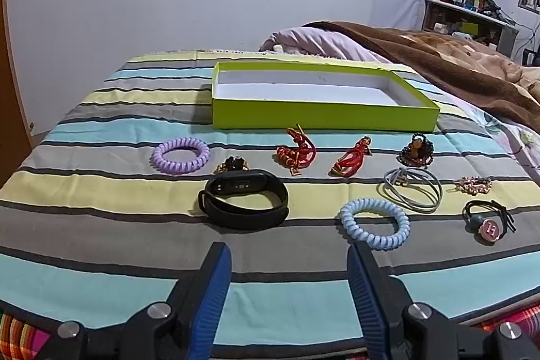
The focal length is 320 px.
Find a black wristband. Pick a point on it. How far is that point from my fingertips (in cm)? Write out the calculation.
Where the fingertips would meet: at (286, 249), depth ~ 13.1 cm
Black wristband: at (221, 212), depth ~ 21.4 cm
Ahead = object depth - fingertip depth = 21.4 - 13.1 = 8.3 cm
Right of the fingertips ~ -4.5 cm
Down from the fingertips ~ -0.4 cm
Straight-line distance = sqrt(ahead**2 + right**2 + down**2) = sqrt(8.3**2 + (-4.5)**2 + (-0.4)**2) = 9.4 cm
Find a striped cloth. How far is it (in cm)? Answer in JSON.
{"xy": [66, 245], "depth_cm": 18.0}
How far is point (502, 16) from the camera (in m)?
1.755
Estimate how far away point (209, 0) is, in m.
1.292
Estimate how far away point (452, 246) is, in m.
0.217
